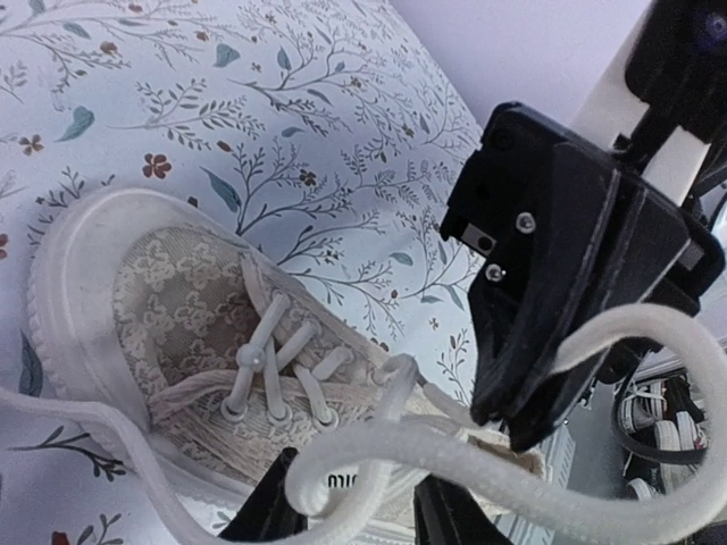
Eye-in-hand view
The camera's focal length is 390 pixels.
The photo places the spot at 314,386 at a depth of 125 millimetres.
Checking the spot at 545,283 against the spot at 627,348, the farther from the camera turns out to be the spot at 627,348.
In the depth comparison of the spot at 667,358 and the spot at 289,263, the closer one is the spot at 289,263.
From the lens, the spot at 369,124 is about 341 millimetres away.
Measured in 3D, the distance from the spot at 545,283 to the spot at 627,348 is 74 millimetres.
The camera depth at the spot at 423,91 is 474 millimetres.
